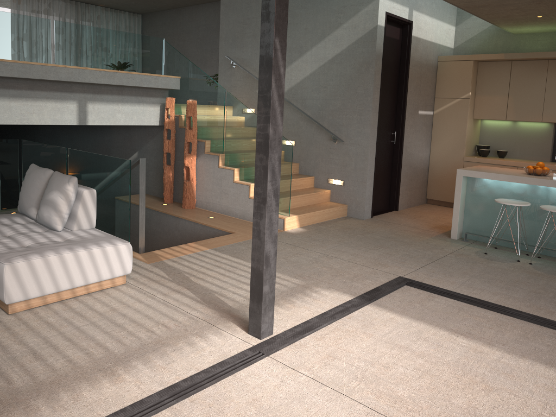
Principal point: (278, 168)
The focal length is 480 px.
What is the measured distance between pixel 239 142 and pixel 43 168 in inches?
108

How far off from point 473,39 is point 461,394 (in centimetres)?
709

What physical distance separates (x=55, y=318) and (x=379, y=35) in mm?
5355

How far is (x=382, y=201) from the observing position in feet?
25.0

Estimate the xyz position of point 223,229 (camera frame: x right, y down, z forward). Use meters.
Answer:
(-0.69, 0.78, 6.10)

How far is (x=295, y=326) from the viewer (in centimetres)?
345

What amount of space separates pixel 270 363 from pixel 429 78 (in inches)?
248

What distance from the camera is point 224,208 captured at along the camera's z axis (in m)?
6.90

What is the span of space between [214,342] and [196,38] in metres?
11.4

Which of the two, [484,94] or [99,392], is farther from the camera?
[484,94]

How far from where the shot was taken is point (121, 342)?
3098 millimetres

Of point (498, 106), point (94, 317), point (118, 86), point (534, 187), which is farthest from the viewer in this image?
point (498, 106)

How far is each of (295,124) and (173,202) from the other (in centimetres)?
232

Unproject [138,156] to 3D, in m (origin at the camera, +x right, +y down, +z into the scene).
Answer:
(-2.41, -0.21, 8.30)

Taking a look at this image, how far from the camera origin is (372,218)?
7107 mm

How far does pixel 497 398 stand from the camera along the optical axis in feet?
8.88

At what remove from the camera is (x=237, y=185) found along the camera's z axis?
6.69 m

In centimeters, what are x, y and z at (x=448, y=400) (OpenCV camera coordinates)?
(95, 129, 267)

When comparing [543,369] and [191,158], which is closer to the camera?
[543,369]

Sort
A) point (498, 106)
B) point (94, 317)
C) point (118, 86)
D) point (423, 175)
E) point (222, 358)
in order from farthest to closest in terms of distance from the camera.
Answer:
1. point (423, 175)
2. point (498, 106)
3. point (118, 86)
4. point (94, 317)
5. point (222, 358)

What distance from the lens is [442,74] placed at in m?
8.17

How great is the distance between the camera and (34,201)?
14.9 feet
